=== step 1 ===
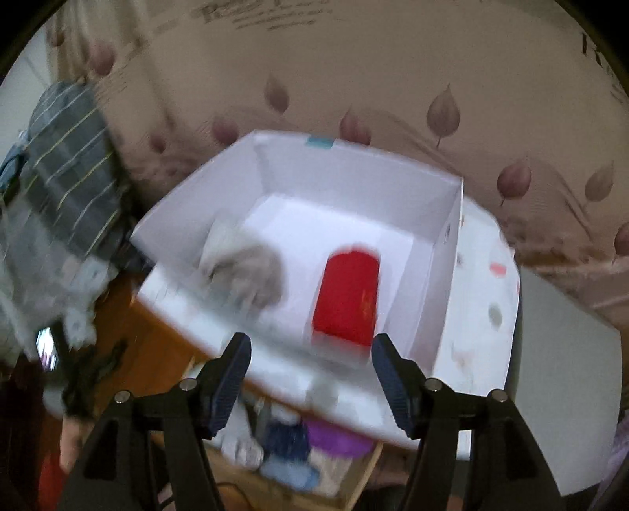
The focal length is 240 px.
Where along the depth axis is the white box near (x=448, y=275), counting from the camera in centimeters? The depth is 17.7 cm.
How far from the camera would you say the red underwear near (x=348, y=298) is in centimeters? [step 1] Looks like 22.6 cm.
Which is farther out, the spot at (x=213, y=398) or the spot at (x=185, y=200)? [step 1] The farther one is the spot at (x=185, y=200).
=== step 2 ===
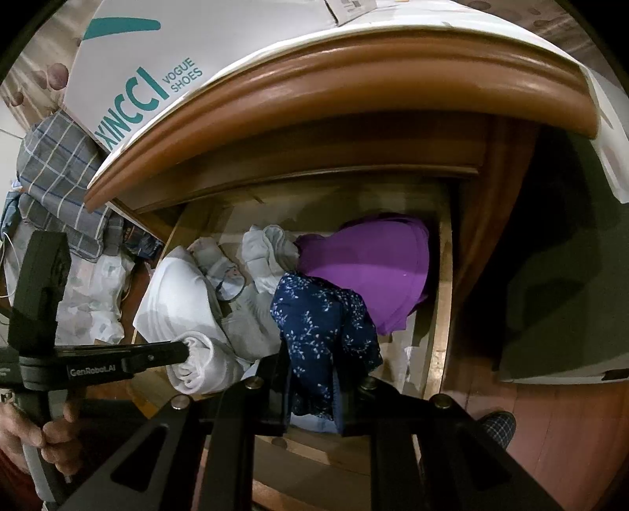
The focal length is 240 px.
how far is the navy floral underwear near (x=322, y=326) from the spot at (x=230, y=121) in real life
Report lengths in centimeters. About 9.5 cm, straight-line.
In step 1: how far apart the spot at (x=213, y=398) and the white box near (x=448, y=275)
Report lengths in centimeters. That's roughly 18.7 cm.
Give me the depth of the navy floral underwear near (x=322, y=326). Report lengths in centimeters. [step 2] I'd say 9.9 cm.
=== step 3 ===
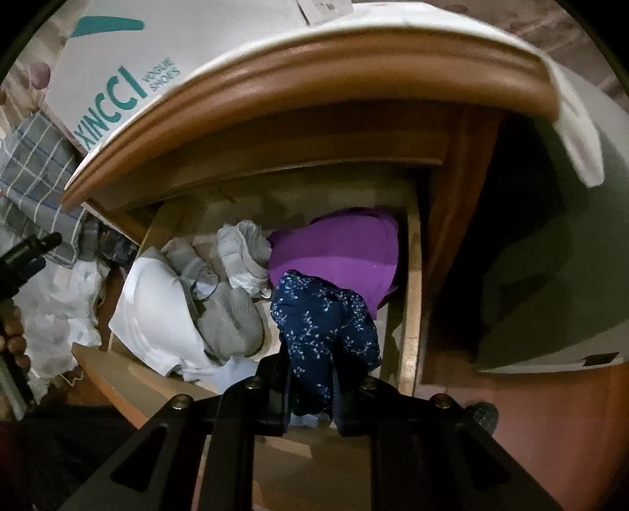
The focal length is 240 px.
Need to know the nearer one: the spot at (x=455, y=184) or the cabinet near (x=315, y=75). The cabinet near (x=315, y=75) is closest.
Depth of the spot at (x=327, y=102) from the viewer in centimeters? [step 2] The camera is 6.7 cm from the spot at (x=327, y=102).
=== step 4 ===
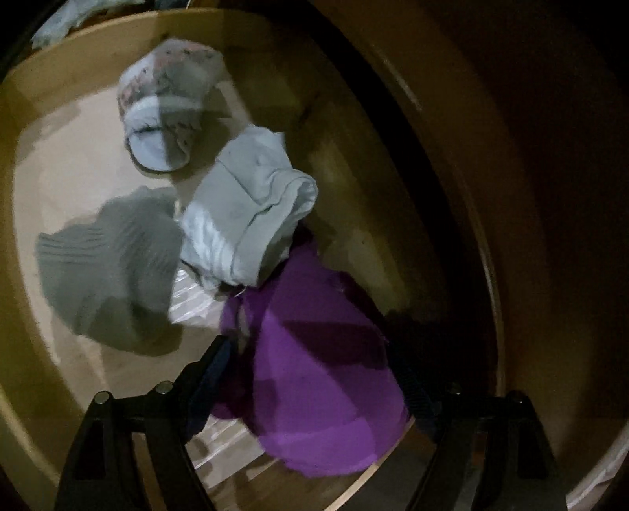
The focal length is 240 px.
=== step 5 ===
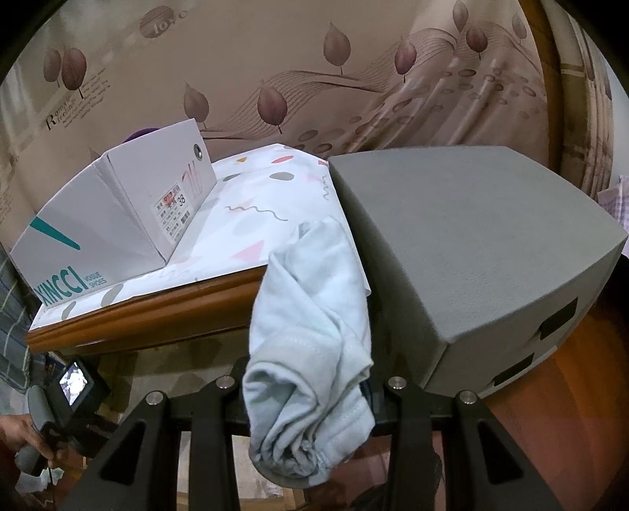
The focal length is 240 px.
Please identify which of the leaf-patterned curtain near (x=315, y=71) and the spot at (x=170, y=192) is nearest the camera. Going with the spot at (x=170, y=192).
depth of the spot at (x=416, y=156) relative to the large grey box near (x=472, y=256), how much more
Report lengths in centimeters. by 19.8 cm
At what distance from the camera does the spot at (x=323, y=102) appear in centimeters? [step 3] Depth: 7.2 cm.
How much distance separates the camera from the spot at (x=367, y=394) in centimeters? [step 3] It's roughly 7.3 cm from the lens.
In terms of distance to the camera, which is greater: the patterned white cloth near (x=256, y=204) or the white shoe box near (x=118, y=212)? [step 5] I'd go with the patterned white cloth.
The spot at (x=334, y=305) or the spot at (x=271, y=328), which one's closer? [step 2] That would be the spot at (x=334, y=305).
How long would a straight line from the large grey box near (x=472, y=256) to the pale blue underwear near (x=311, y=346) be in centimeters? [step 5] Roughly 16.8 cm.
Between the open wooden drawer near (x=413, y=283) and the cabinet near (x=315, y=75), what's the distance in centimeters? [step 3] Best guess: 14.4 cm.
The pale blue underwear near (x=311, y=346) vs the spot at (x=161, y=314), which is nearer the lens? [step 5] The pale blue underwear near (x=311, y=346) is closer.
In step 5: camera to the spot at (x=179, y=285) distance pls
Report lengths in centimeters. Around 15.8 cm.
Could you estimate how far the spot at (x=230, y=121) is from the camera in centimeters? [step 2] The depth is 8.2 cm.
